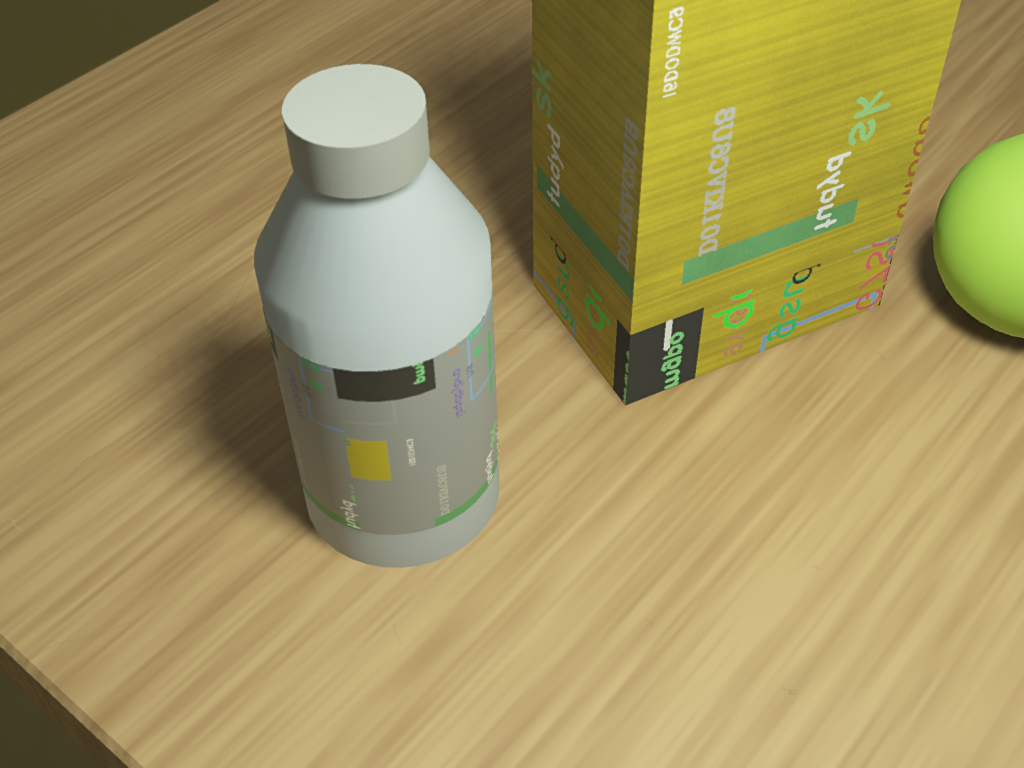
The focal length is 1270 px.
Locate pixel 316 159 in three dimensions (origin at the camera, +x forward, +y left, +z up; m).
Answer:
(0.260, 0.040, 0.046)

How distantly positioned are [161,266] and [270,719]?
0.581 ft

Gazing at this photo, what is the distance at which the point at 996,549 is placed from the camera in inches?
13.50

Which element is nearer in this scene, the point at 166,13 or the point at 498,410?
the point at 498,410

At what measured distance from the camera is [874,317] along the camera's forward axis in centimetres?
40.4

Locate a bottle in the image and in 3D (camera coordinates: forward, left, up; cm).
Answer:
[381, 323], at (27.6, 2.8, 1.3)

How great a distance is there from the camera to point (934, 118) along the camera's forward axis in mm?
476

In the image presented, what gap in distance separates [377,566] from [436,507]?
29 mm

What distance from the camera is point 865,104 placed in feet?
1.109

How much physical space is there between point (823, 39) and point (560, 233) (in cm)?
9.9

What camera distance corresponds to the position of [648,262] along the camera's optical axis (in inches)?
13.40

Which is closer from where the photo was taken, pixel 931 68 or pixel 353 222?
pixel 353 222

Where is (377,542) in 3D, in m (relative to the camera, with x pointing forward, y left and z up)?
(0.334, 0.035, -0.042)

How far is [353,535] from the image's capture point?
1.100ft

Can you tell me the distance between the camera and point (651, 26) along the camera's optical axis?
0.287 m

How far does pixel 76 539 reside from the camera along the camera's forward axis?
35.0cm

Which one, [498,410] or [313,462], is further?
[498,410]

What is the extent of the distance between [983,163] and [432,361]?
0.189 meters
